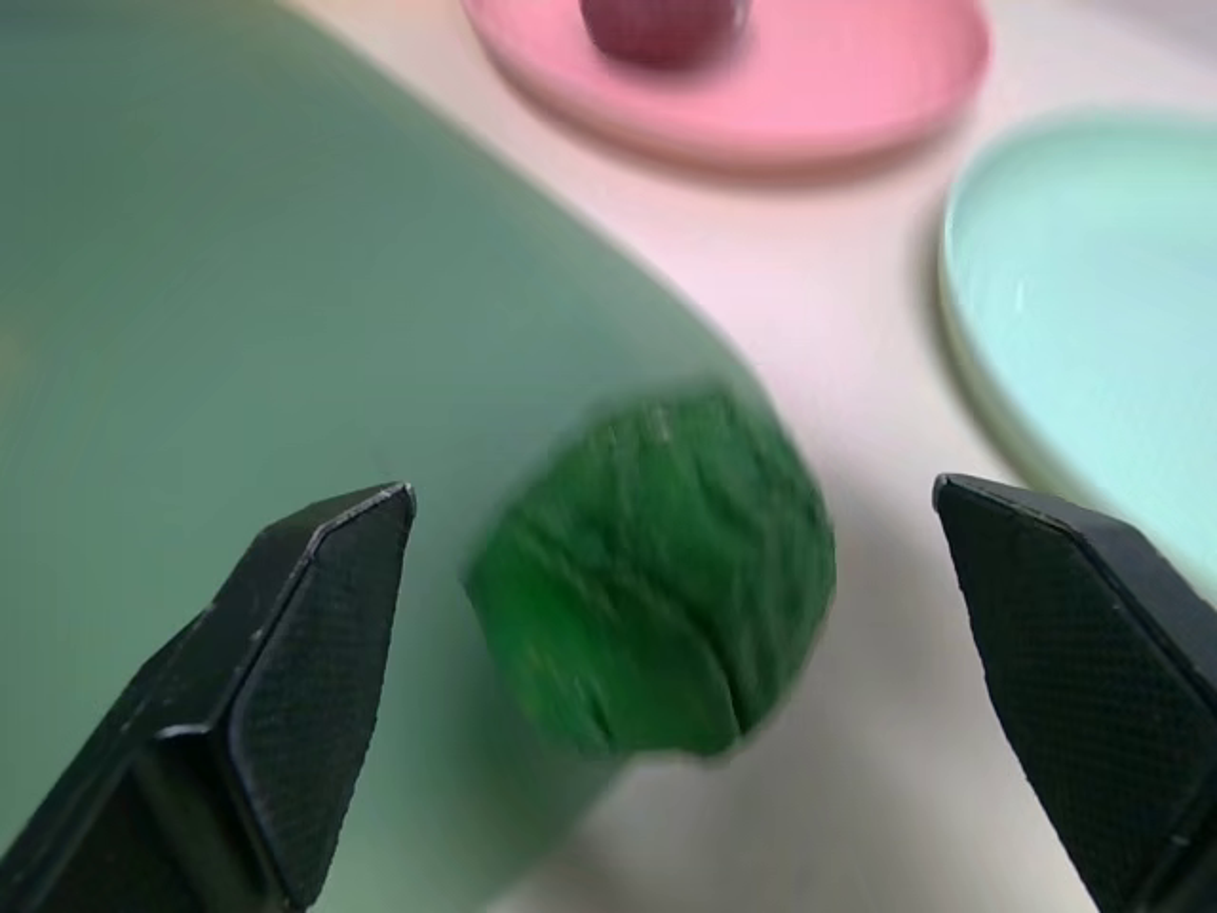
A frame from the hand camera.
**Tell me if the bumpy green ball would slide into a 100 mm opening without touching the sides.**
yes

